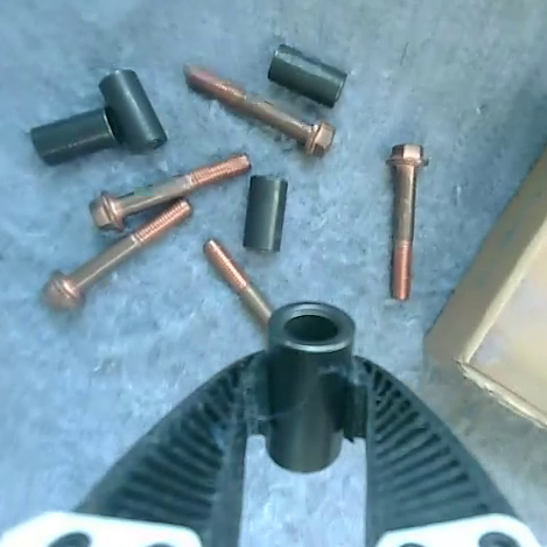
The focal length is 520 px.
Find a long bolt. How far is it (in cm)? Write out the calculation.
Pixel: (407, 156)
Endpoints: (407, 145), (407, 297)
Span in pixels = 297 - 145 = 152 px
Actual span ≈ 7.3 cm
Depth = focal length × actual span / span in pixels = 520 × 7.3 / 152 = 25.0 cm
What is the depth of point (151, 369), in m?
0.253
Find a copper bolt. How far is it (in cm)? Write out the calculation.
Pixel: (316, 137)
Endpoints: (187, 82), (330, 143)
Span in pixels = √((330 - 187)² + (143 - 82)²) = 155 px
Actual span ≈ 7.4 cm
Depth = focal length × actual span / span in pixels = 520 × 7.4 / 155 = 24.8 cm
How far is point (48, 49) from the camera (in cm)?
24.4
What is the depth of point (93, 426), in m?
0.251
